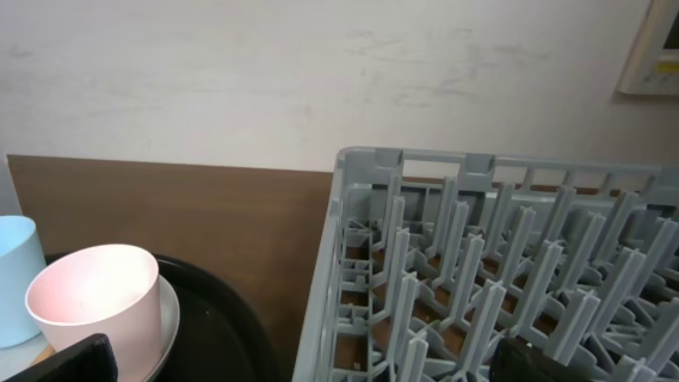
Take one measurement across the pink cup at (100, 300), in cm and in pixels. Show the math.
Physical span ≈ 8.9 cm
Opposite edges: (51, 265), (161, 344)
Span in the image = √((161 - 51)² + (344 - 265)²) = 135 px
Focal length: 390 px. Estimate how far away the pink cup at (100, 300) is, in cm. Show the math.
Depth = focal length · physical span / span in the image = 390 · 8.9 / 135 = 25.7 cm
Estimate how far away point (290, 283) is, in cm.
38.5
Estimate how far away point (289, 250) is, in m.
0.437
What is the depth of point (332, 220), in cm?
28.3
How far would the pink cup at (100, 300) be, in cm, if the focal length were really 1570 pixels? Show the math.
Depth = focal length · physical span / span in the image = 1570 · 8.9 / 135 = 103.5 cm
